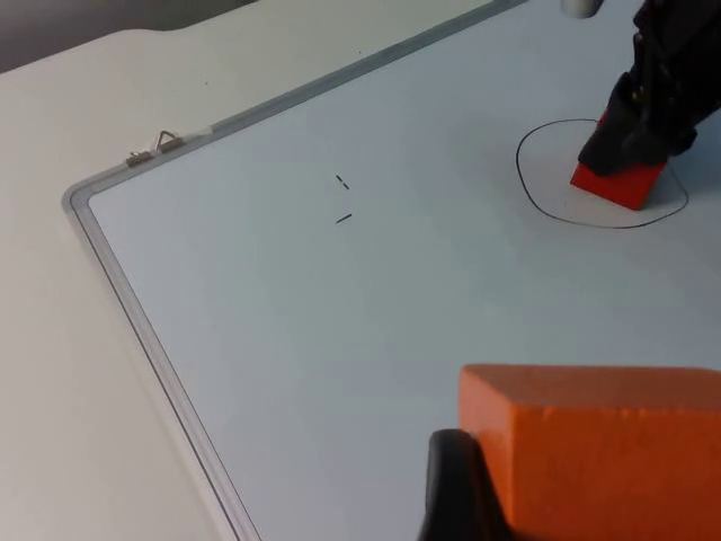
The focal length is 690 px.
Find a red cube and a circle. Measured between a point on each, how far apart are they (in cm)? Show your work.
Red cube: pixel (619, 182), depth: about 46.7 cm
Circle: pixel (530, 182), depth: about 50.1 cm
Offset across the image: about 5.2 cm
Depth offset = 50.1 - 46.7 = 3.4 cm
Distance = sqrt(offset across the image^2 + depth offset^2) = sqrt(5.2^2 + 3.4^2) = 6.2 cm
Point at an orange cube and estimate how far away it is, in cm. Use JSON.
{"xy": [597, 452], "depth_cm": 9.2}
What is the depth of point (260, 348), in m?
0.435
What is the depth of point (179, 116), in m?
0.566
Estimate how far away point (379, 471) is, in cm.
38.9
